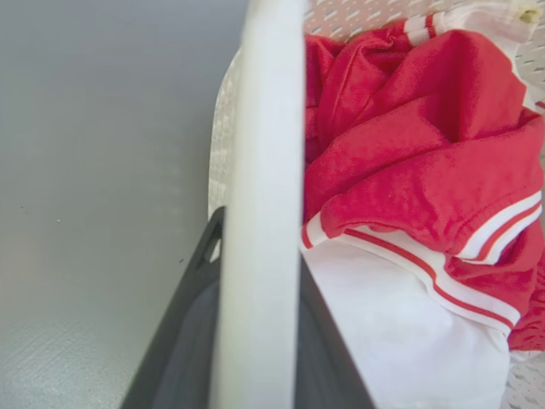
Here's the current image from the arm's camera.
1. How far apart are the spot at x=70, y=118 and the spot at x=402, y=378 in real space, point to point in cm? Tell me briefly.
Somewhere around 20.7 centimetres.
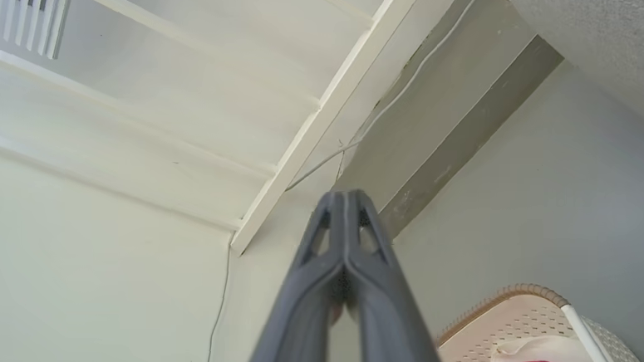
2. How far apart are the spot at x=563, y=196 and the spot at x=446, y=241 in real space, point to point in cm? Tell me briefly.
Somewhere around 22.4 centimetres.
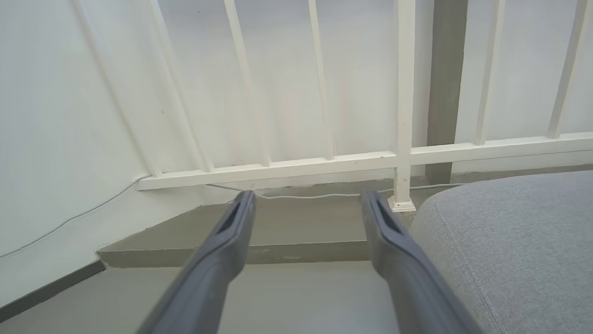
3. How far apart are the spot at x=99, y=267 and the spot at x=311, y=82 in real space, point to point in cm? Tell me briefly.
Somewhere around 96.6 centimetres.
